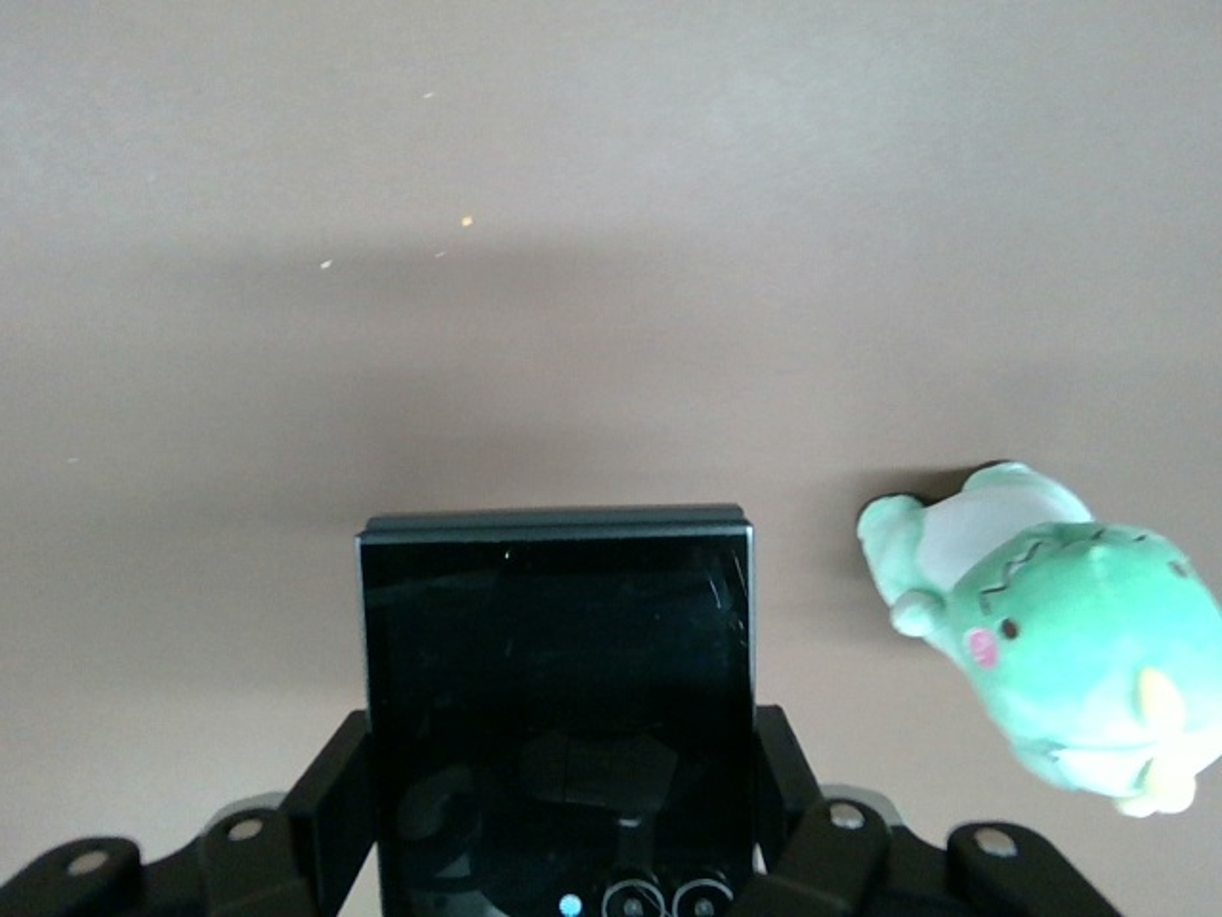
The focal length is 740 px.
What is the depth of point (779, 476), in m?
0.44
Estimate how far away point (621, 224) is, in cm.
39.0
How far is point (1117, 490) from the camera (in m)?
0.43
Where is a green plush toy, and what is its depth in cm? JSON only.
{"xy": [1079, 621], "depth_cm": 27.8}
